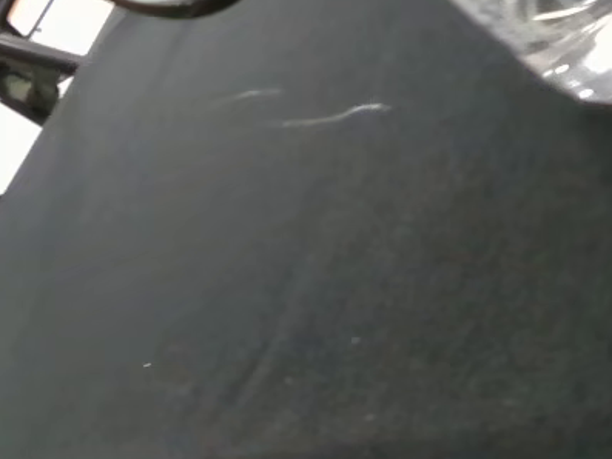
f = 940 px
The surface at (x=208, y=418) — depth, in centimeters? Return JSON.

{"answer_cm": 21.5}

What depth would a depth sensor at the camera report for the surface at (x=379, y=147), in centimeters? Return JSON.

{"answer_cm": 22.0}

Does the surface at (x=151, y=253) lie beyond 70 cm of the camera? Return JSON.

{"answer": false}

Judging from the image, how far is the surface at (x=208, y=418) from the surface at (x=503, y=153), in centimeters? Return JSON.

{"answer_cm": 9.1}

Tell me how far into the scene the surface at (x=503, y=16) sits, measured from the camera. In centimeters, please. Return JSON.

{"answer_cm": 14.4}

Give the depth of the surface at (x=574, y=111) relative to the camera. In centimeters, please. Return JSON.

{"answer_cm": 16.3}

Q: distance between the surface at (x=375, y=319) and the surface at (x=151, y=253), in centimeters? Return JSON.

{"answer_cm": 15.4}

